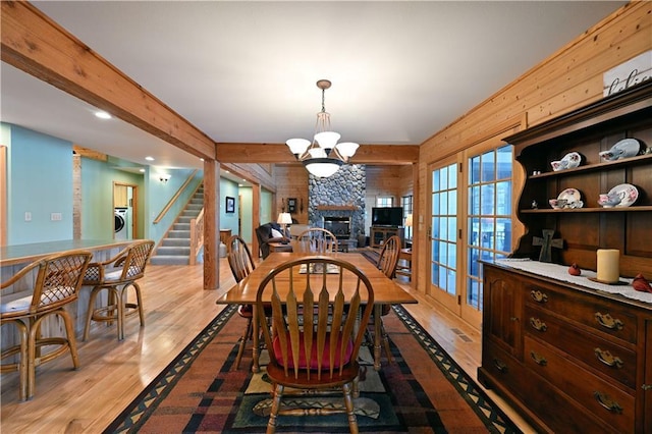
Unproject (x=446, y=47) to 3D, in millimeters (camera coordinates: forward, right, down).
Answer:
(1902, 803, -1128)

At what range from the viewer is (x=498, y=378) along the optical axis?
6.14 feet

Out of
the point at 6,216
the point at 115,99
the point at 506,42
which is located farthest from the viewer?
the point at 6,216

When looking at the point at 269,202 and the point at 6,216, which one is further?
the point at 269,202

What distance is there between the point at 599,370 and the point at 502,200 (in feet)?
5.75

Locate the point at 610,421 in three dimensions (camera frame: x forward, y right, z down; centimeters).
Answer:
(117, 117, 84)

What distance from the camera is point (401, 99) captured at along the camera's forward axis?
2.78 meters

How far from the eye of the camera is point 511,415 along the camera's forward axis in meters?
1.70

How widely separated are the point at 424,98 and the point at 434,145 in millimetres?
1400

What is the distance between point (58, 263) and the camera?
2002 mm

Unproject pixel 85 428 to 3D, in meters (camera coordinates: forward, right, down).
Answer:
(1.58, -1.33, 1.17)

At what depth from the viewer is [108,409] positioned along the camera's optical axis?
1736 millimetres

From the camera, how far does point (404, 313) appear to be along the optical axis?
3.47 m

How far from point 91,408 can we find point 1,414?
467 mm

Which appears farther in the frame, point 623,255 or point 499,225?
point 499,225

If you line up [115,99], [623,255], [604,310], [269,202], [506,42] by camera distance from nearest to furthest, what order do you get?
1. [604,310]
2. [623,255]
3. [506,42]
4. [115,99]
5. [269,202]

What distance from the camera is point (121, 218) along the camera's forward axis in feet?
26.8

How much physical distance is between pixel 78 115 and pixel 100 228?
4.55 m

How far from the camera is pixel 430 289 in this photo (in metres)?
4.17

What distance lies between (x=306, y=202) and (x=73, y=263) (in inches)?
359

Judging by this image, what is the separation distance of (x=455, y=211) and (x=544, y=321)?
7.03 feet

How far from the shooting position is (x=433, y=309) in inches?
145

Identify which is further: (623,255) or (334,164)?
(334,164)
